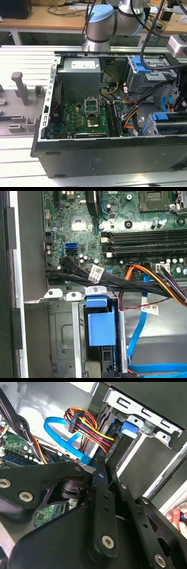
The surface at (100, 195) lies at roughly thirty centimetres from the camera.
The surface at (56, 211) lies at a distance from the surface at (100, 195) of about seven centimetres.
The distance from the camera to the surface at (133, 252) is thirty centimetres.
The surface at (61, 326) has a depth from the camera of thirty-three centimetres.
